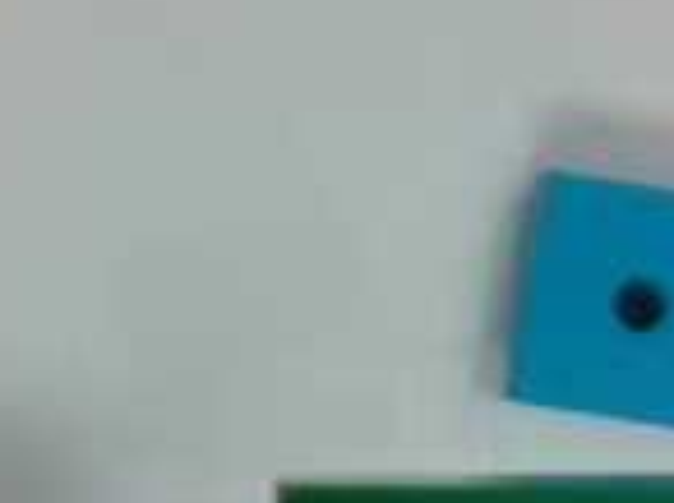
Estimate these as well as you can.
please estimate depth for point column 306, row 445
About 0.445 m.
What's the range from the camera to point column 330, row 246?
About 0.450 m.
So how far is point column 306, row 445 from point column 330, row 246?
About 0.063 m.
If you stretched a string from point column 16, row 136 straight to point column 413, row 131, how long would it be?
About 0.125 m.
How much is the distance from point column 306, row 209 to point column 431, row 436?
About 0.082 m.
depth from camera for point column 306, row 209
About 0.450 m.
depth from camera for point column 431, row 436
About 0.450 m.
